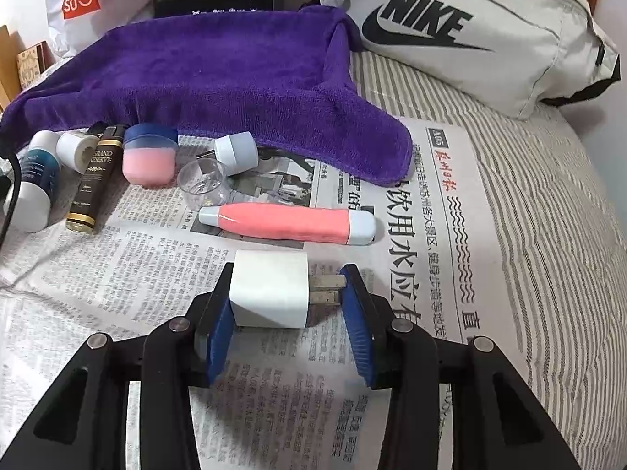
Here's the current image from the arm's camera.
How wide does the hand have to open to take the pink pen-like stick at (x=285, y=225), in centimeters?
about 1.7 cm
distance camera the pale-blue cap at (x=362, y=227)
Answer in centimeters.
about 13.4 cm
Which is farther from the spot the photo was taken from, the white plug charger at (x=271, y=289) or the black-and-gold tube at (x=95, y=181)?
the black-and-gold tube
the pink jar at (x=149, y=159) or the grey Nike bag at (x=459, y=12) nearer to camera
the pink jar
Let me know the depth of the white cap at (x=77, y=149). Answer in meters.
about 0.146 m
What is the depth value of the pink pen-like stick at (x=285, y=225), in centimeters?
about 13.6 cm
